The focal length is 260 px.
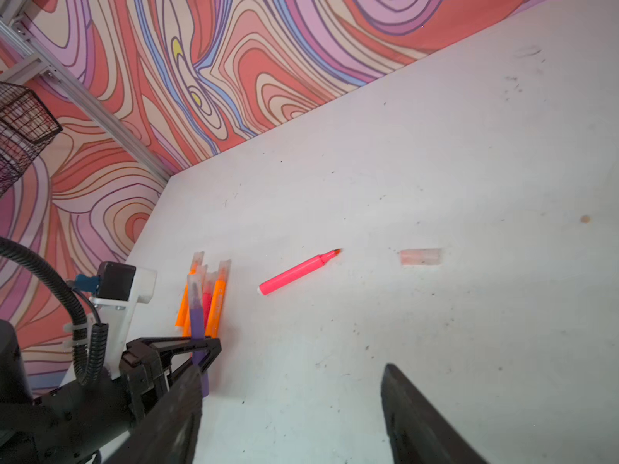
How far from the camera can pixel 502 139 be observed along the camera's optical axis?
0.329 metres

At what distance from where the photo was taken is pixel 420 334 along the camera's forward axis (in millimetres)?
252

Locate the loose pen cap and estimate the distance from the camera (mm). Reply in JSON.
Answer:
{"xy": [420, 257], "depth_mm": 282}

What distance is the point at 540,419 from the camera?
0.635 ft

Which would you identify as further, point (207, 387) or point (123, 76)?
point (123, 76)

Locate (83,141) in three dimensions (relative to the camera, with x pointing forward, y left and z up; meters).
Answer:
(0.626, 0.590, 0.221)

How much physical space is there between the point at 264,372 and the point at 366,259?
172 millimetres

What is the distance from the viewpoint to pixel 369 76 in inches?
22.32

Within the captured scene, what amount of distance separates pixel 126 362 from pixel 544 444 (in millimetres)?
318

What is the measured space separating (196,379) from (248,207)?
0.430 meters

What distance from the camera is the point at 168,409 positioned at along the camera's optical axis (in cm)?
6.9

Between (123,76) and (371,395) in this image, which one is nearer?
(371,395)

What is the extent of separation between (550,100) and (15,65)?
96.1cm

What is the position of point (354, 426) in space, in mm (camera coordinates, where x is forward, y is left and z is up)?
(234, -38, -161)

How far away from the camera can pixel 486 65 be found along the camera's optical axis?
413 mm

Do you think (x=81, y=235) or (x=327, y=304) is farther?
(x=81, y=235)

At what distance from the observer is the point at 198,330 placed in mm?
290

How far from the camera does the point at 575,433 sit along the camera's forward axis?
185 millimetres
